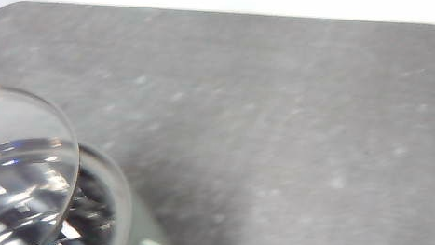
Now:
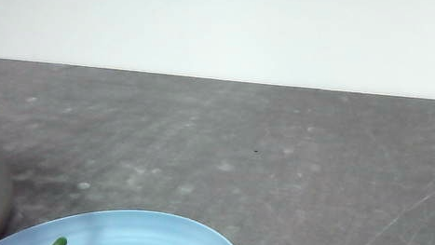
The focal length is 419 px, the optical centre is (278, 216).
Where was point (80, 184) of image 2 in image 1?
[215, 217]
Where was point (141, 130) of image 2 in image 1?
[251, 127]
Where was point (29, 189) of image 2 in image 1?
[176, 225]
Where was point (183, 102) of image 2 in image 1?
[283, 69]
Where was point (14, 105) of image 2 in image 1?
[129, 93]
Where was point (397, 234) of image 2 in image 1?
out of view
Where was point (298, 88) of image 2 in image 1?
[407, 25]
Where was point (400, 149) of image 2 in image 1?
out of view
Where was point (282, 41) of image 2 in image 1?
out of view
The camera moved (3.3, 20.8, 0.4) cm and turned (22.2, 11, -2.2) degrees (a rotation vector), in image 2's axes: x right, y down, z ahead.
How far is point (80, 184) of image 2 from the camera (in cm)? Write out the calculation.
In image 1: (215, 217)
Lens distortion: small
Without the rotation = (215, 217) rotated by (-22.2, -11, 2.2) degrees = (116, 389)
Parallax in y = 389 − 184 = 205 px
Pixels from centre = 389 − 216 = 173 px
Depth = (focal length × move down − pixels from centre × move ahead) ÷ parallax = (419 × 20.8 − 173 × 0.4) ÷ 205 = (8715.2 − 69.2) ÷ 205 = 8646 ÷ 205 = 42.2 cm
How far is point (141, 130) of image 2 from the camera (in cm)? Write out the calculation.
In image 1: (251, 127)
Lens distortion: small
Without the rotation = (251, 127) rotated by (-22.2, -11, 2.2) degrees = (168, 289)
Parallax in y = 289 − 130 = 159 px
Pixels from centre = 289 − 216 = 73 px
Depth = (focal length × move down − pixels from centre × move ahead) ÷ parallax = (419 × 20.8 − 73 × 0.4) ÷ 159 = (8715.2 − 29.2) ÷ 159 = 8686 ÷ 159 = 54.6 cm
